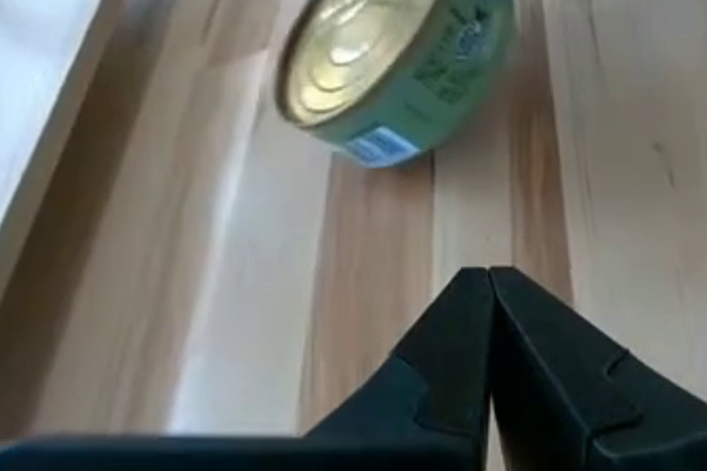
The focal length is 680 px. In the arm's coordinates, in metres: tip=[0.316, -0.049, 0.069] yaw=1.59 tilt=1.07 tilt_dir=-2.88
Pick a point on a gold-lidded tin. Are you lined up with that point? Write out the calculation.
Gold-lidded tin: pixel (384, 47)
Going straight down, the gripper lands at: (604, 447)
Gap right in the image ≈ -0.038 m
Gap up in the image ≈ 0.107 m
Image right, in the arm's axes = (cos(yaw), sin(yaw)) = (cos(1.59), sin(1.59)) = (-0.019, 1.000)
Image up, in the arm's axes = (-sin(yaw), cos(yaw)) = (-1.000, -0.019)
Move = gap right × image right + gap up × image up = -0.038 × (-0.019, 1.000) + 0.107 × (-1.000, -0.019) = (-0.106, -0.040) m
Target = tip + move = (0.316, -0.049) + (-0.106, -0.040) = (0.210, -0.089) m
Length of the move = √((-0.106)² + (-0.040)²) = 0.113 m
Lined up (within 0.02 m)? 0.113 ≥ 0.02, so no
